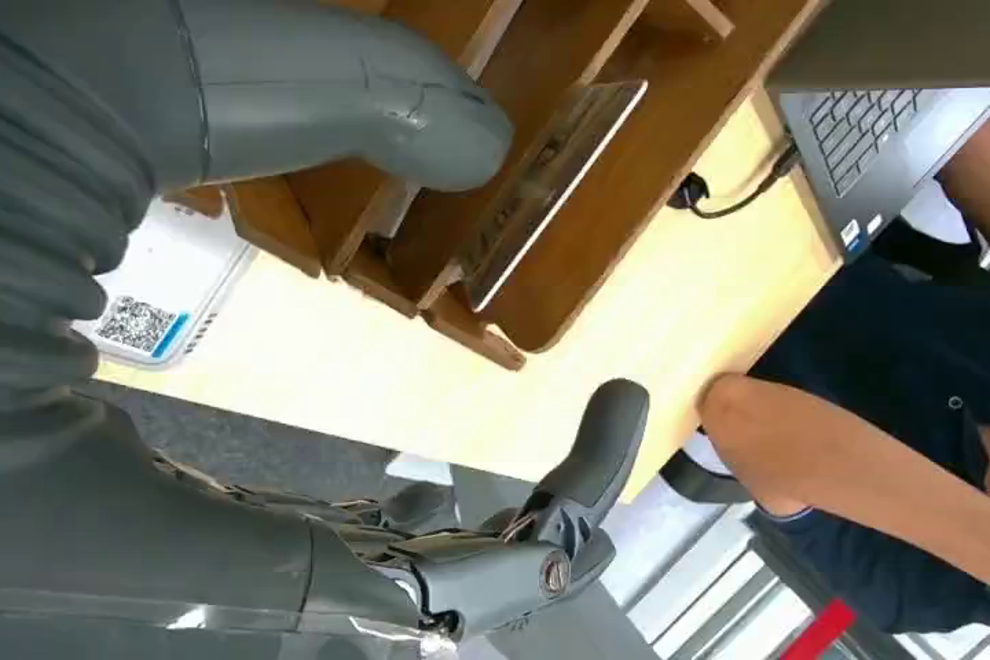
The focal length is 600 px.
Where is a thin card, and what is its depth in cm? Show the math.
Pixel: (547, 186)
Edges: (466, 286), (614, 82)
Apparent size = √((614 - 466)² + (286 - 82)²) = 252 px
Actual size ≈ 5.4 cm
Distance from the camera = focal length · actual size / apparent size = 600 · 5.4 / 252 = 12.9 cm
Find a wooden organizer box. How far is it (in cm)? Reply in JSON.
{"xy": [608, 194], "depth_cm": 16.2}
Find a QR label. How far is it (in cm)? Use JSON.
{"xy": [136, 325], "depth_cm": 21.4}
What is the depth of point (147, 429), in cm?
112.0
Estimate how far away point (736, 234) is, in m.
0.419
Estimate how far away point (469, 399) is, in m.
0.372
